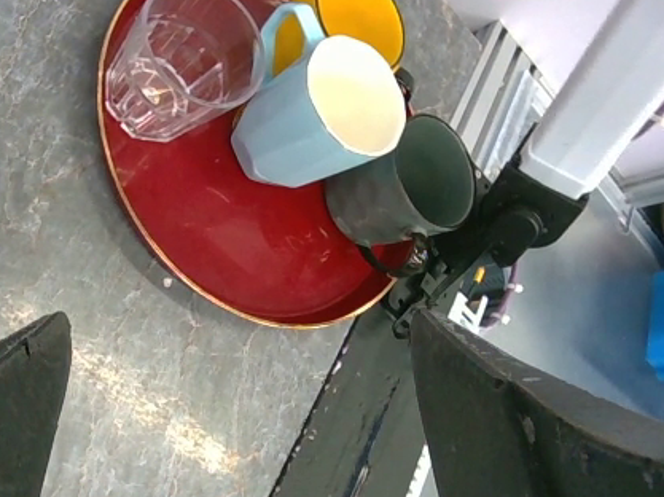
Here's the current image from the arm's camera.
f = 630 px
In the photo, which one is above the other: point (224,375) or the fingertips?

the fingertips

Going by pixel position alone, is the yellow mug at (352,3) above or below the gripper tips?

above

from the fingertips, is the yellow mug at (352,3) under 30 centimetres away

no

